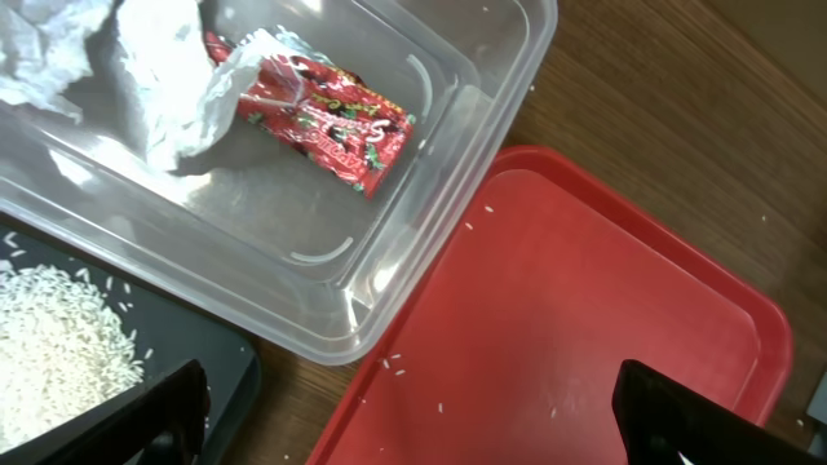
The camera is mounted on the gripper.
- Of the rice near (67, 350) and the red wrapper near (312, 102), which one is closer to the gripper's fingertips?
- The red wrapper
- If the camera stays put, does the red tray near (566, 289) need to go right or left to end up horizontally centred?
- Left
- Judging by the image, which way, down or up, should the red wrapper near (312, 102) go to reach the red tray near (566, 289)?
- Down
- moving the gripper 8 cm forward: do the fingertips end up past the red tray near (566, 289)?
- No
